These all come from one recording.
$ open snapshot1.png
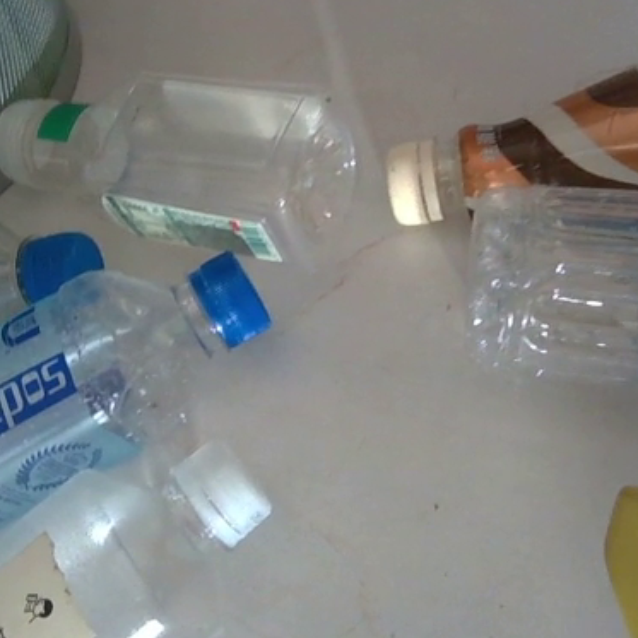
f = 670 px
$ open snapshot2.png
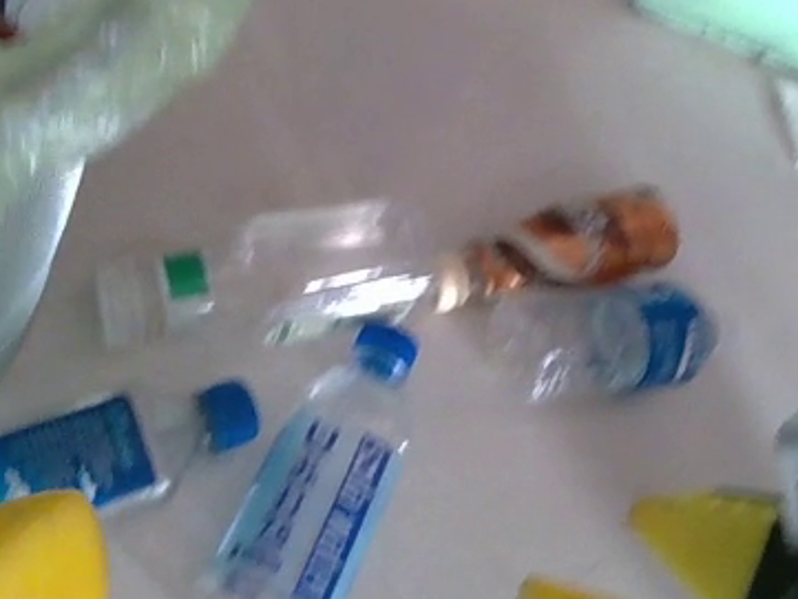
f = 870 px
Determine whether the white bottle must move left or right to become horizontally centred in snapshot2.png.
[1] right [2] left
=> 2
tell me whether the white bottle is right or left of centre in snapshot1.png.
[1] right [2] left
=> 2
